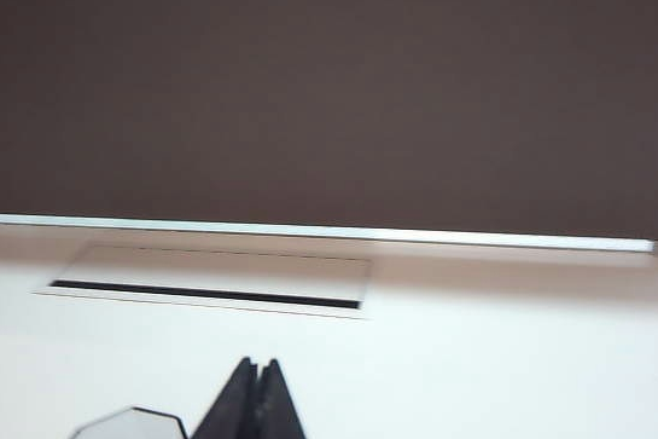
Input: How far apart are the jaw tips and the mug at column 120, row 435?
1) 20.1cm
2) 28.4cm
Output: 2)
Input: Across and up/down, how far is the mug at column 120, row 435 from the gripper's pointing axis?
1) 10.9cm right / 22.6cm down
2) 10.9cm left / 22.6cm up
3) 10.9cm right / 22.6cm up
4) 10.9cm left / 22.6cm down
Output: 4)
